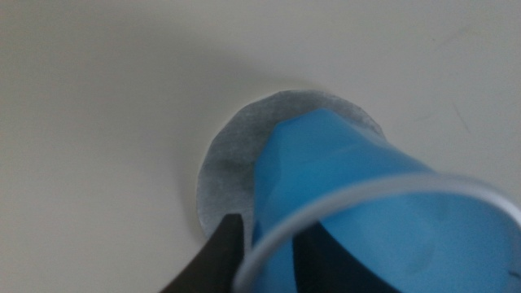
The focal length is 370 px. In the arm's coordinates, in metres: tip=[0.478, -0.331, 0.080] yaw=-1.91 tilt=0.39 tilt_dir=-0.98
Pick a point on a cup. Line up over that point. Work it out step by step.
Cup: pixel (350, 174)
Spot straight below the gripper: (247, 205)
Gap right in the image ≈ 0.045 m
Gap up in the image ≈ 0.012 m
Image right, in the arm's axes = (cos(yaw), sin(yaw)) = (cos(-1.91), sin(-1.91)) = (-0.333, -0.943)
Image up, in the arm's axes = (-sin(yaw), cos(yaw)) = (0.943, -0.333)
Move = gap right × image right + gap up × image up = 0.045 × (-0.333, -0.943) + 0.012 × (0.943, -0.333) = (-0.004, -0.046) m
Goal = tip + move = (0.478, -0.331) + (-0.004, -0.046) = (0.474, -0.377) m
Length of the move = √((-0.004)² + (-0.046)²) = 0.046 m
Lined up to begin with (within 0.02 m)? 0.046 ≥ 0.02, so no
